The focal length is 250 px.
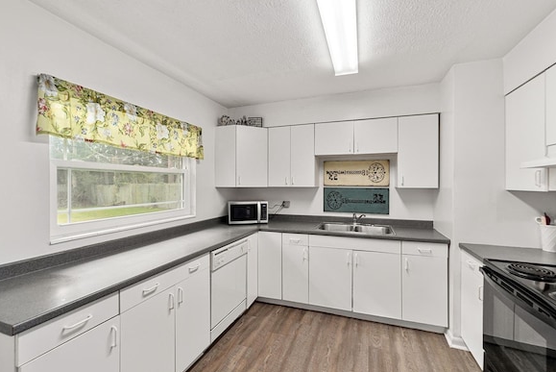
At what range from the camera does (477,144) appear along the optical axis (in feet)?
6.92

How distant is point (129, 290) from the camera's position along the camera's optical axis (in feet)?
4.69

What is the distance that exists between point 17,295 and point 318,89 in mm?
2873

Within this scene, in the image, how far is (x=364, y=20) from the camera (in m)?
1.61

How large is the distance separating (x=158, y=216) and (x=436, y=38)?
2777 millimetres

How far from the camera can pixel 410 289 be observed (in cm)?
240

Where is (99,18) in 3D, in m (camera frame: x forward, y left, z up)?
(1.63, 1.14, 1.07)

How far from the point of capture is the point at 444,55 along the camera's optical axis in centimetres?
206

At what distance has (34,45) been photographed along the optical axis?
1.52 m

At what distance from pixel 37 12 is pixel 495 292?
10.5ft

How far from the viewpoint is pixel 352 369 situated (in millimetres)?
1929

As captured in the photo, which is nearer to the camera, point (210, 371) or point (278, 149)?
point (210, 371)

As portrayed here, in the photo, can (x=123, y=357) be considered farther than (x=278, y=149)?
No

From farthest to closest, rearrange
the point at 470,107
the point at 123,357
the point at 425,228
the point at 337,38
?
1. the point at 425,228
2. the point at 470,107
3. the point at 337,38
4. the point at 123,357

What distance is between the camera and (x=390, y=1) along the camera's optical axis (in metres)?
1.44

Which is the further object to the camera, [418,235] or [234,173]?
[234,173]

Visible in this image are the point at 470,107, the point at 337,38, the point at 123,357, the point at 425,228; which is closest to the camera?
the point at 123,357

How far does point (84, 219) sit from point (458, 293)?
3055 mm

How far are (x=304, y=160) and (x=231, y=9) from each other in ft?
6.15

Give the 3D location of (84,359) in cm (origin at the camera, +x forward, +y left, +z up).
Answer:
(120, 90, -81)

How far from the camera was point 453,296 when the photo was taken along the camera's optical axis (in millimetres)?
2221

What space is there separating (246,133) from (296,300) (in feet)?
6.75

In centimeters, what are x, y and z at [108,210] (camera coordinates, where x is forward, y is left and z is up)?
(207, 136, -19)
